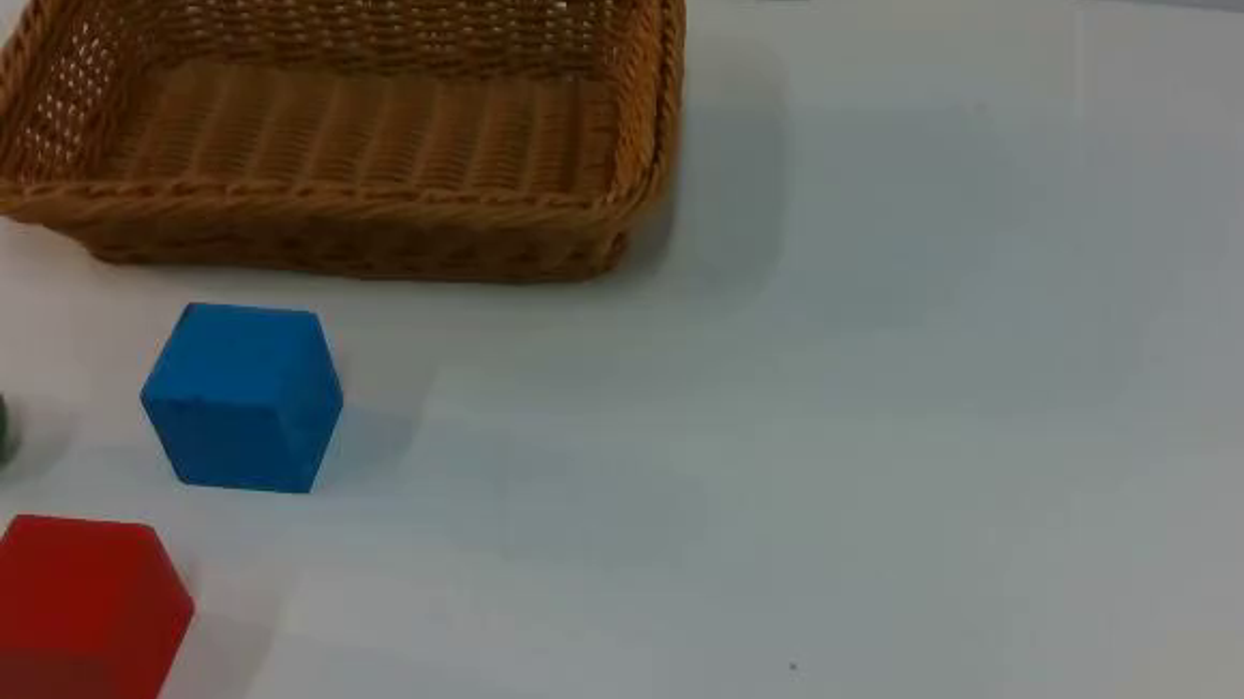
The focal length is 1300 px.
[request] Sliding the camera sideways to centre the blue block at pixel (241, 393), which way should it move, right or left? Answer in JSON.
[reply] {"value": "left"}
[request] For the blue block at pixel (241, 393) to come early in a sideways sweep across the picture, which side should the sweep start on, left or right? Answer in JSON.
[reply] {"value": "left"}
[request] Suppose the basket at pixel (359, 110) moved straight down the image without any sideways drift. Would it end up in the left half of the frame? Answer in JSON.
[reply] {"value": "yes"}
